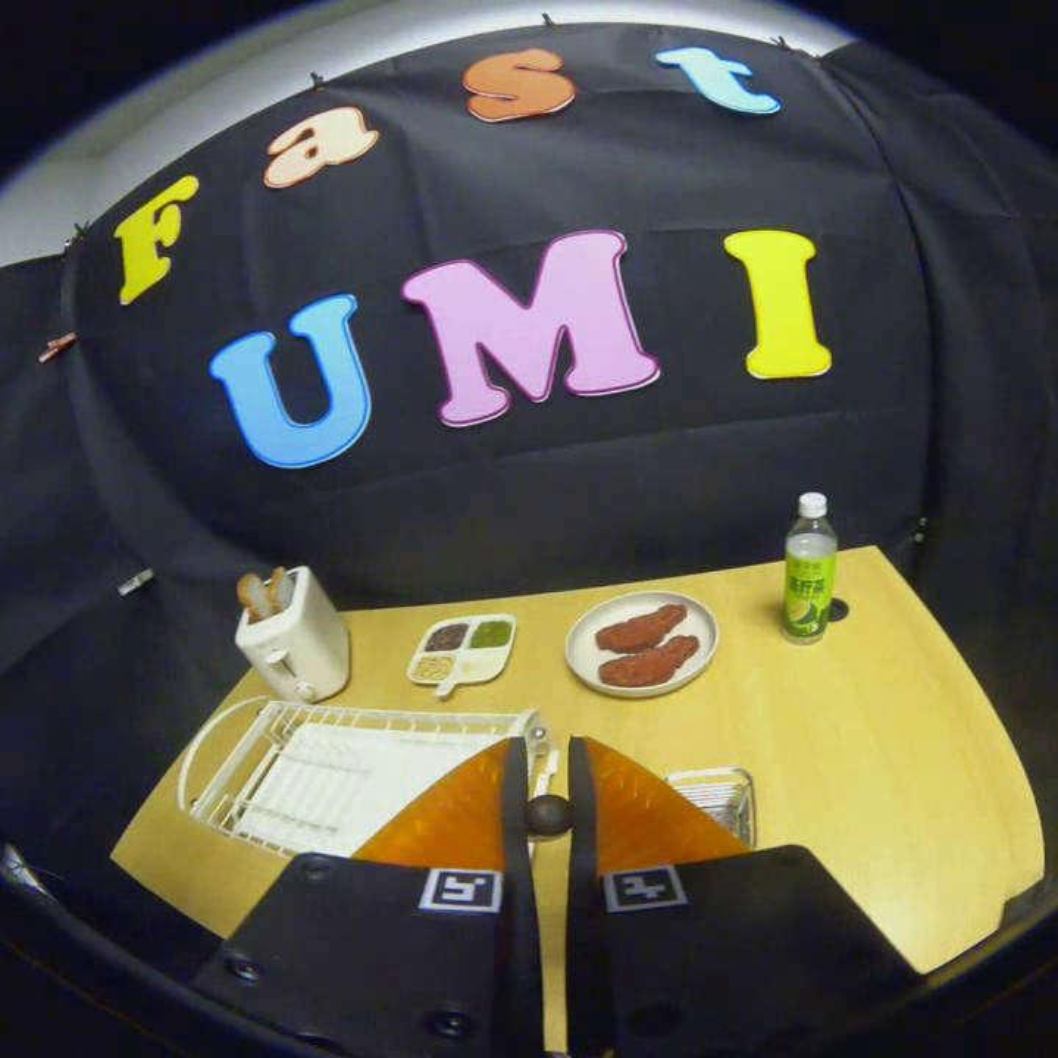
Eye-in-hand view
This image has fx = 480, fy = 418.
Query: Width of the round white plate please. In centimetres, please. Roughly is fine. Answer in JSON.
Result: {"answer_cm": 20}
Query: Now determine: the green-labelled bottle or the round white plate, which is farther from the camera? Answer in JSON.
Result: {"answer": "round white plate"}
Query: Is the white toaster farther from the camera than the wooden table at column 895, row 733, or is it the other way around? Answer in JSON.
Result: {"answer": "white toaster"}
